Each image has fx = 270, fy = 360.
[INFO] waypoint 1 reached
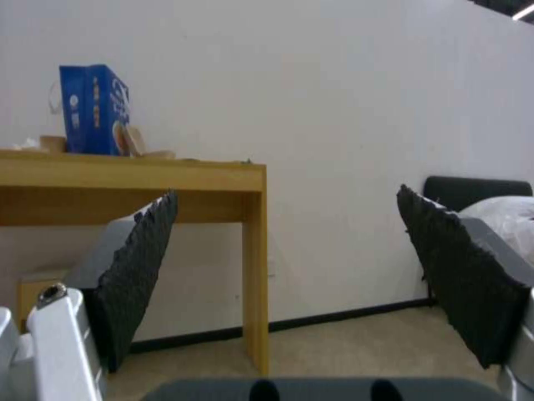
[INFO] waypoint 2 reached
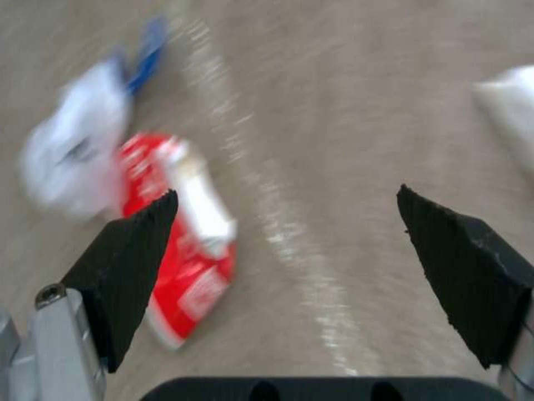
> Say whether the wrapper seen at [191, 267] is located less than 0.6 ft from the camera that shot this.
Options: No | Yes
No
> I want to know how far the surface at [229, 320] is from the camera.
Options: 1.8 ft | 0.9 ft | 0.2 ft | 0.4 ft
0.9 ft
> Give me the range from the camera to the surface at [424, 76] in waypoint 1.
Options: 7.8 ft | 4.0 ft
7.8 ft
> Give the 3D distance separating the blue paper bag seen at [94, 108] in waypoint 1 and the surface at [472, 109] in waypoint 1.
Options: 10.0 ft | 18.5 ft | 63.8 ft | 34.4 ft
10.0 ft
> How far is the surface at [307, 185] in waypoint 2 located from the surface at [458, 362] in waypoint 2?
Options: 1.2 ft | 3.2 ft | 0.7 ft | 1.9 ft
0.7 ft
